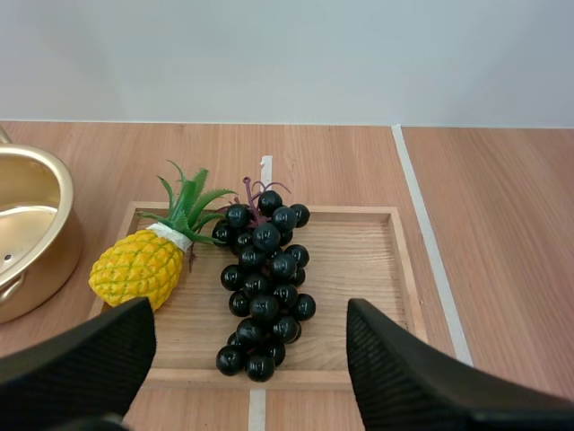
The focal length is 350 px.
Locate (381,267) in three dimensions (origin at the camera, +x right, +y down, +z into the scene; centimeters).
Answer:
(8.4, 4.4, 31.7)

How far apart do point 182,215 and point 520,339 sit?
0.299 m

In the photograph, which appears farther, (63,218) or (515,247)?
(515,247)

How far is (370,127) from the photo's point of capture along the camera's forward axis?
445mm

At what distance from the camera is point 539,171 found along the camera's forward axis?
40.6 centimetres

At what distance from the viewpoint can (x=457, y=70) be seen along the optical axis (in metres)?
0.387

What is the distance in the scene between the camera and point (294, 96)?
16.26 inches

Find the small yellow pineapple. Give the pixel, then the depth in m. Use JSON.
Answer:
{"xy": [139, 267], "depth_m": 0.250}

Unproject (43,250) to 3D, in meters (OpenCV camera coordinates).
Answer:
(-0.178, 0.022, 0.249)

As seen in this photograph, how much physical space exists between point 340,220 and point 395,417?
27.3 centimetres

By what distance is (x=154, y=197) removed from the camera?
37.0cm

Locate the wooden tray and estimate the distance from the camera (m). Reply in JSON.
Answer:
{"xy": [359, 259], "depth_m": 0.321}

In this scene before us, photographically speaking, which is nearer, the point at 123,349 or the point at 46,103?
the point at 123,349

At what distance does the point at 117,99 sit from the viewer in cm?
41.3

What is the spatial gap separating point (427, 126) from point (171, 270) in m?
0.364

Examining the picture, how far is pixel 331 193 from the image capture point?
379 mm

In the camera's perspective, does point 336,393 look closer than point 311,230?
Yes

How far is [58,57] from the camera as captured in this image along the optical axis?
1.208ft

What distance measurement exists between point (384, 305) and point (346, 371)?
0.212 feet
